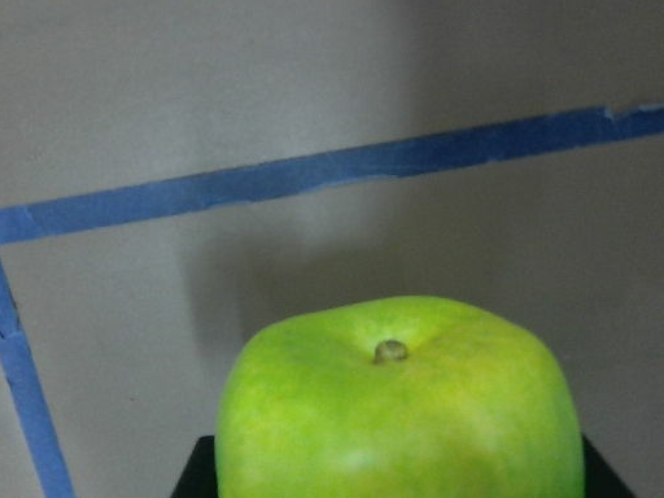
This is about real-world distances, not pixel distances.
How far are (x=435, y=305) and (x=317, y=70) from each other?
0.068 metres

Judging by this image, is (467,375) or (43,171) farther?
(43,171)

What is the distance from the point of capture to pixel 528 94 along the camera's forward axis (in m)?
0.155

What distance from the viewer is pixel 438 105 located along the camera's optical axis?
0.157m

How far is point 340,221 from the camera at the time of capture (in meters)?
0.167

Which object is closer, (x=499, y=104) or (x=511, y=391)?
(x=511, y=391)

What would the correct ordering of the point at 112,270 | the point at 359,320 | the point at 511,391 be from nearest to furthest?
the point at 511,391, the point at 359,320, the point at 112,270

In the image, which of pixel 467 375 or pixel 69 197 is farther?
pixel 69 197

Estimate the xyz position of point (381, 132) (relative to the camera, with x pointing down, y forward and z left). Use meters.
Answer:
(-0.031, 0.159, -0.013)

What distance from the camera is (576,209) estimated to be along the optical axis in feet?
0.537

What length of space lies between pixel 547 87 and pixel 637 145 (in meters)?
0.029

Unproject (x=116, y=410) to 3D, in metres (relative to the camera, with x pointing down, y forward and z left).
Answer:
(0.049, 0.185, 0.066)

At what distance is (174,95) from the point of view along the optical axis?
0.518 ft

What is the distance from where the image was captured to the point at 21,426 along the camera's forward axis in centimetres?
18.8

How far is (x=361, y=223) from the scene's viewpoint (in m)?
0.167

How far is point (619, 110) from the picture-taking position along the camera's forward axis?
156 mm

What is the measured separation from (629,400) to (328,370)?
0.104 meters

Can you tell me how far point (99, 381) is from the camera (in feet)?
0.600

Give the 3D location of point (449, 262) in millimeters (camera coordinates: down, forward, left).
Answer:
(4, 169, -33)

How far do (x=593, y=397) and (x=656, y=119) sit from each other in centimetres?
8.2

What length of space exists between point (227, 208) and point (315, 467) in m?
0.077

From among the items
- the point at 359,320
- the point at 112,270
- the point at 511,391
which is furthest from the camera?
the point at 112,270

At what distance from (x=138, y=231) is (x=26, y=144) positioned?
3.7cm
